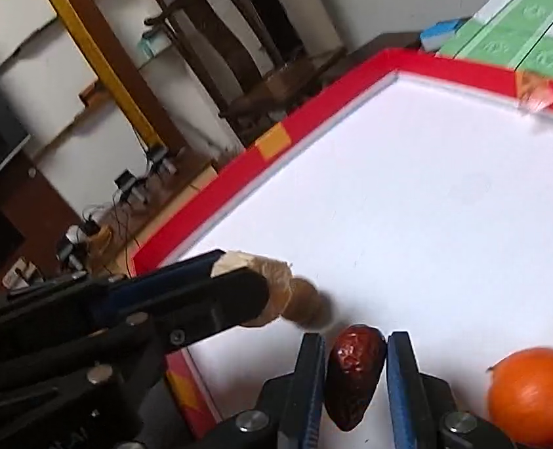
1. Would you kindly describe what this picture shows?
A close view of a black gripper around a small, shiny, oval item above a white surface with a coloured border, with a few other small round items nearby and a cluttered room behind.
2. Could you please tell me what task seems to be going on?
Picking up a small item
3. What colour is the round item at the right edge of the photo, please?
Orange
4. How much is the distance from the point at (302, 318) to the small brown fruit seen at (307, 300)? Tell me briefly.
Approximately 0.010 meters.
